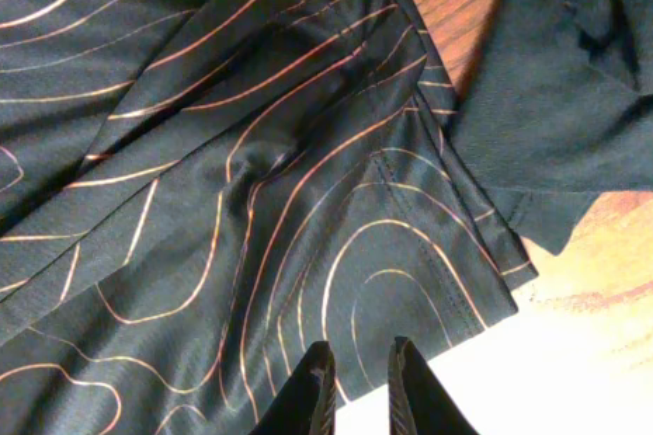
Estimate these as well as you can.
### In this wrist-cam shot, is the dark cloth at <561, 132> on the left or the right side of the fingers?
Right

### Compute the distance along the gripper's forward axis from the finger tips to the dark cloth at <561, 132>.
About 0.072 m

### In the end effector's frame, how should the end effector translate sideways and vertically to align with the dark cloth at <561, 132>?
Right 0.065 m, up 0.033 m

